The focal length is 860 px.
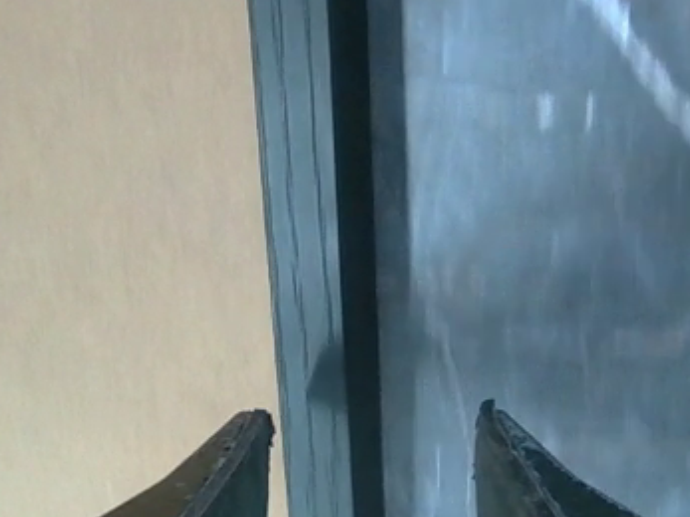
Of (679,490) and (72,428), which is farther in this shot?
(72,428)

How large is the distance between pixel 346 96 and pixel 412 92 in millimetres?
11

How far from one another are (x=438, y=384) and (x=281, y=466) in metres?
0.040

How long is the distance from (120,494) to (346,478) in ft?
0.210

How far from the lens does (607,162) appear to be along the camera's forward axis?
0.141 m

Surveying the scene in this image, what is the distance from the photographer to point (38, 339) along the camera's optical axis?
0.194m

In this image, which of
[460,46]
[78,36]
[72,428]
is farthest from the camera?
[72,428]

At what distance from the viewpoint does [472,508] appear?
0.171 metres

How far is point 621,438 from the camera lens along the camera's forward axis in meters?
0.154

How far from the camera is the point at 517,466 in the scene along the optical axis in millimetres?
108

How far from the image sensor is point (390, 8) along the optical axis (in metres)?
0.149

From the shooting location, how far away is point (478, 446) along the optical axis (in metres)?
0.130

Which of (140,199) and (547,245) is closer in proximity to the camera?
(547,245)

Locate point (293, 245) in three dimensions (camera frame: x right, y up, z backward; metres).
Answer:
(-0.009, 0.002, -0.160)

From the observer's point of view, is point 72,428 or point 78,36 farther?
point 72,428

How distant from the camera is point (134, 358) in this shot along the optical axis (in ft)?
0.610

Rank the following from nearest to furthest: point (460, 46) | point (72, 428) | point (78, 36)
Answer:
point (460, 46) < point (78, 36) < point (72, 428)

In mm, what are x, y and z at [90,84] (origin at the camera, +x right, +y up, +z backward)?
(-48, 33, -169)

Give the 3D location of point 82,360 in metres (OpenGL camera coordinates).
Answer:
(-0.058, -0.023, -0.191)

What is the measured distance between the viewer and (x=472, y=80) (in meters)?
0.147

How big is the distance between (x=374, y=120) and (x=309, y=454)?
69 millimetres

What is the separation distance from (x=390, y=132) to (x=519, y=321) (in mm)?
41
